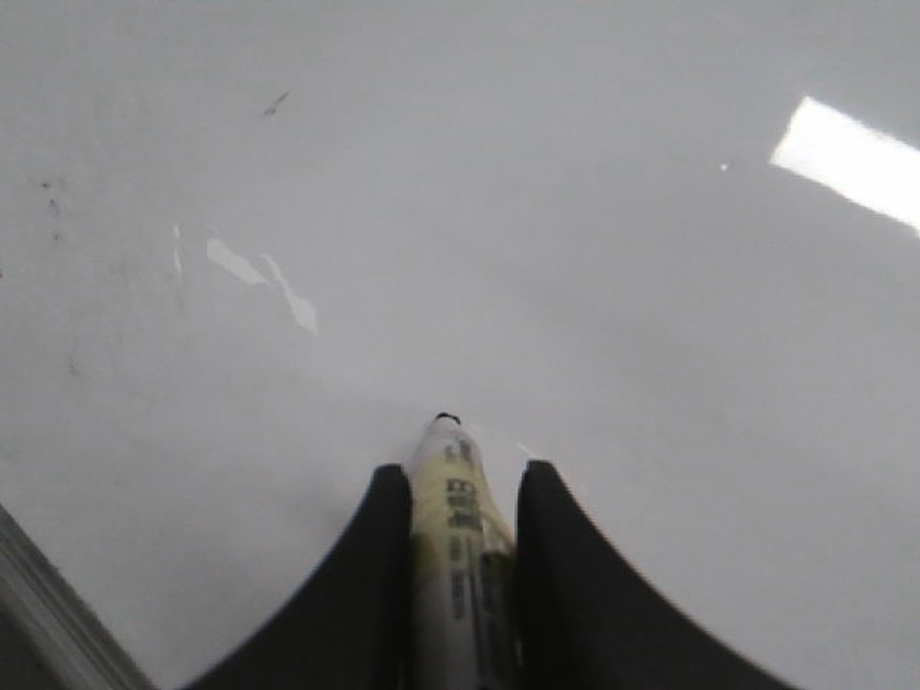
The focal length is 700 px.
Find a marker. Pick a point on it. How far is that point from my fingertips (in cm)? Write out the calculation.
Where the fingertips would meet: at (470, 520), depth ≈ 11.7 cm
Marker: at (465, 650), depth ≈ 7.7 cm
Ahead = object depth − fingertip depth = 7.7 − 11.7 = -4.0 cm
Right of the fingertips ≈ -0.1 cm
Down from the fingertips ≈ 0.3 cm
Distance = √(ahead² + right² + down²) = √((-4.0)² + (-0.1)² + 0.3²) = 4.0 cm
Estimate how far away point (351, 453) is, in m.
0.194
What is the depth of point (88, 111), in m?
0.234
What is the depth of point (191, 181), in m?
0.219
